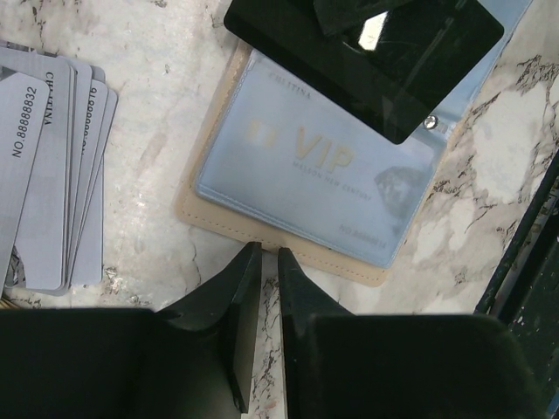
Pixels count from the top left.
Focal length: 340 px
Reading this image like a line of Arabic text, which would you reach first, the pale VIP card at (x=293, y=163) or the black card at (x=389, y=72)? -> the black card
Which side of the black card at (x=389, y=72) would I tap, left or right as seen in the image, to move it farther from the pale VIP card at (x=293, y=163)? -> left
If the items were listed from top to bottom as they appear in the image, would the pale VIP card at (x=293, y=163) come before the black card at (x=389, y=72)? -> no
